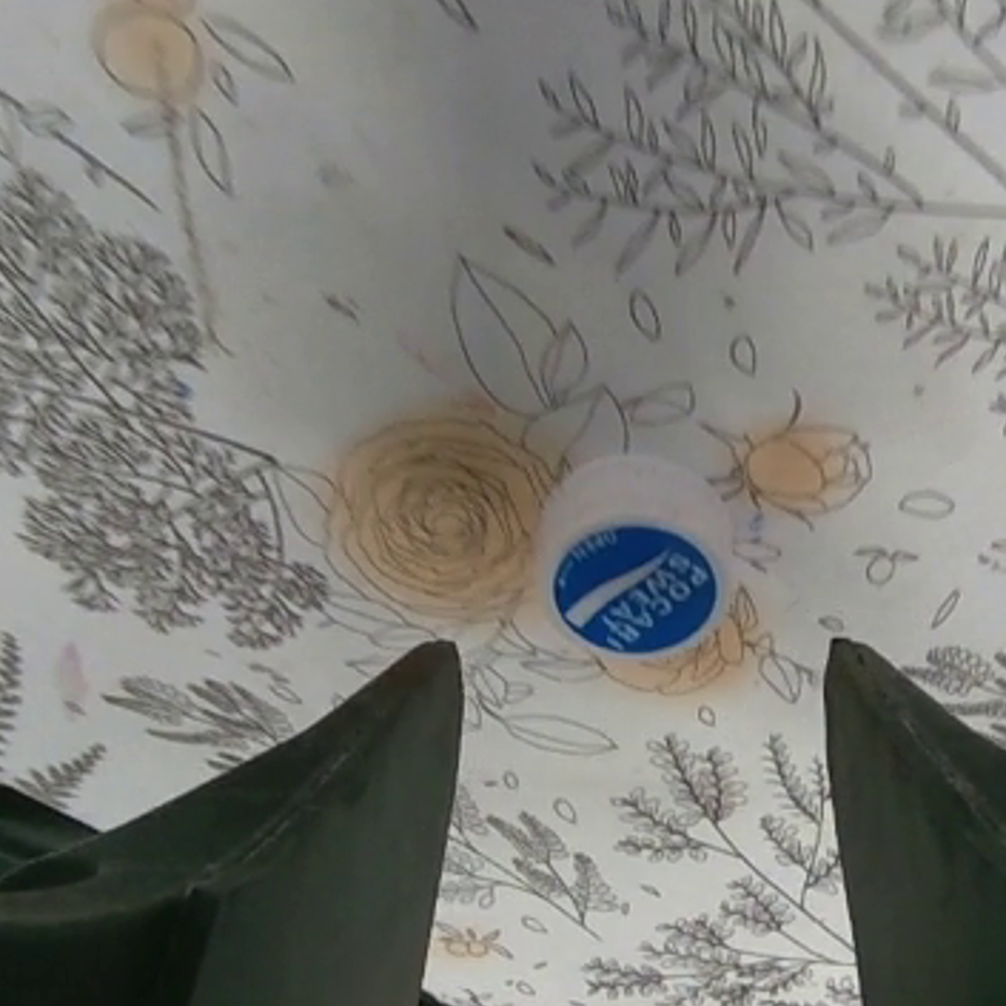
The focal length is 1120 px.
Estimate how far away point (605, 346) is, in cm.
16.1
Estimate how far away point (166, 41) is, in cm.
13.8
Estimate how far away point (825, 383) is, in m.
0.165
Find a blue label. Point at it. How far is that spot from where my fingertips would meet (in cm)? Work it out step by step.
Where the fingertips would meet: at (643, 667), depth ≈ 14.9 cm
Blue label: at (636, 588), depth ≈ 16.7 cm
Ahead = object depth − fingertip depth = 16.7 − 14.9 = 1.8 cm
Right of the fingertips ≈ -0.1 cm
Down from the fingertips ≈ -0.9 cm
Total distance = √(ahead² + right² + down²) = √(1.8² + (-0.1)² + (-0.9)²) = 2.0 cm
